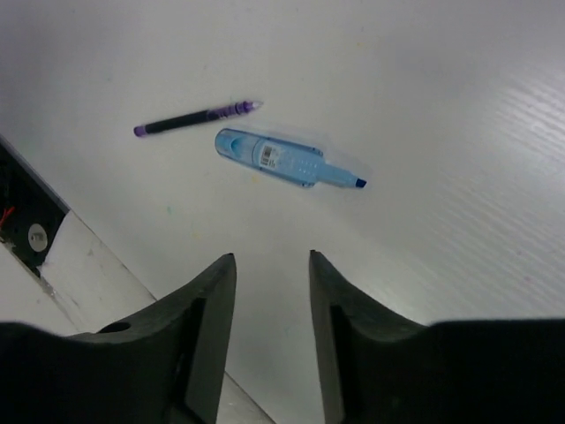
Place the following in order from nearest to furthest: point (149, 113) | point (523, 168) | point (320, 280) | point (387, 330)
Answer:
point (387, 330)
point (320, 280)
point (523, 168)
point (149, 113)

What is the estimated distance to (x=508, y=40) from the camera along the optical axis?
0.189 meters

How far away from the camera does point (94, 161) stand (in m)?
0.328

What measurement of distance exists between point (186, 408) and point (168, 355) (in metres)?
0.020

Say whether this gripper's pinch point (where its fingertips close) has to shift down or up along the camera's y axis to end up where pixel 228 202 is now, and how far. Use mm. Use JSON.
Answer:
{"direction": "up", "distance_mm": 28}

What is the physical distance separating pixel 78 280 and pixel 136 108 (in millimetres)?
182

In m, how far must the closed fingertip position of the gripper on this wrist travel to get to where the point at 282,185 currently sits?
0.109

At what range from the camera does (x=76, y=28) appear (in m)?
0.328

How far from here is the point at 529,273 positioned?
19.2 centimetres

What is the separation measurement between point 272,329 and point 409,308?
0.330ft

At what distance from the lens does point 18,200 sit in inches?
14.65

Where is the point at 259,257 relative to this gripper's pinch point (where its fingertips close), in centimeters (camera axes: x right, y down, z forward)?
(-1.3, 1.3, 11.3)

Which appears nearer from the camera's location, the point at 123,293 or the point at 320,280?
the point at 320,280

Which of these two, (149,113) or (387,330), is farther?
(149,113)

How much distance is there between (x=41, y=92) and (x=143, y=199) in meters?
0.176

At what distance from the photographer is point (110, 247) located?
1.074 ft

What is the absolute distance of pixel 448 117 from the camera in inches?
8.03

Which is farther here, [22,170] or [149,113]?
[22,170]

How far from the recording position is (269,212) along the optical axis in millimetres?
256

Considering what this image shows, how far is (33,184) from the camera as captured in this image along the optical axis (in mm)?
364

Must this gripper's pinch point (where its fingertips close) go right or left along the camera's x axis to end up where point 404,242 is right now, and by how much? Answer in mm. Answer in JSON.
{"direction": "right", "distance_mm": 81}

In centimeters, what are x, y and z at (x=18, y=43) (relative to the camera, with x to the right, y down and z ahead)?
(-28.2, -18.1, 36.6)

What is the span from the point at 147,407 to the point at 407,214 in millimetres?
189

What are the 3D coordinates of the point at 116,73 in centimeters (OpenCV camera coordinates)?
(-15.0, -12.6, 31.0)

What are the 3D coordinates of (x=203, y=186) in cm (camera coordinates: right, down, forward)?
(-6.4, -2.2, 27.9)

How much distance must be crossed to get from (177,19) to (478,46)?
22.2 centimetres

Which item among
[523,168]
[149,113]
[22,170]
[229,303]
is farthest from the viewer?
[22,170]
